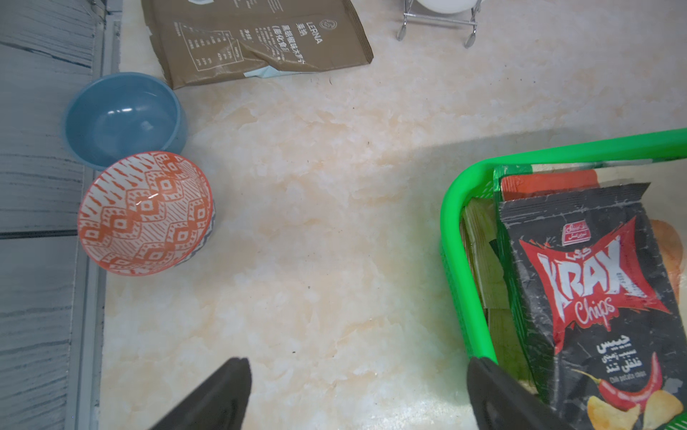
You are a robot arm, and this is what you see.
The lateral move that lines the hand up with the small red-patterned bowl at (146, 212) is 219 millimetres to the left.
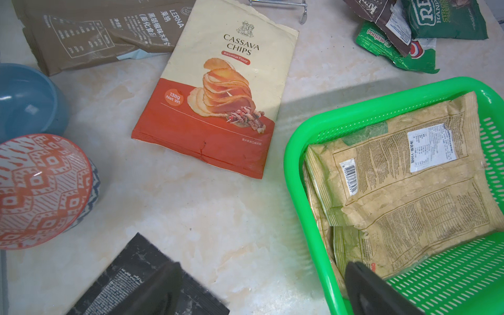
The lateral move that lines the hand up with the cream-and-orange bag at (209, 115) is 75 millimetres to the left.
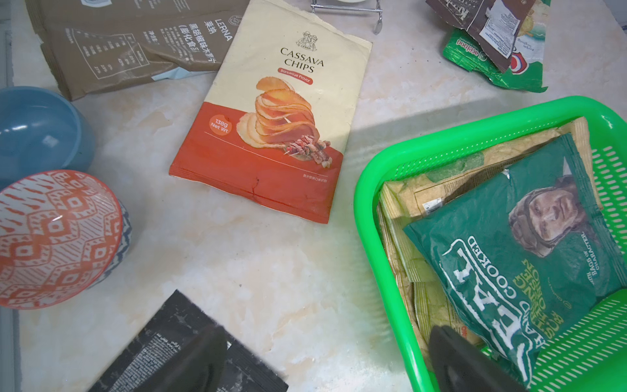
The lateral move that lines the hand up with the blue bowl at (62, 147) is 299 millimetres to the left.
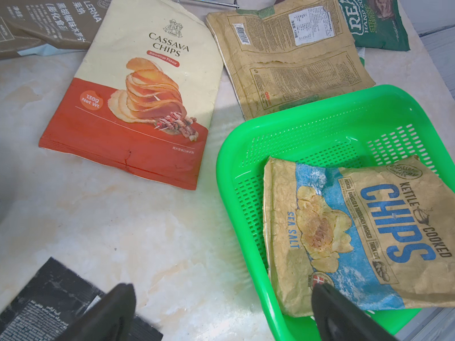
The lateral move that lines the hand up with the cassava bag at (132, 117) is 117 millimetres to the left.
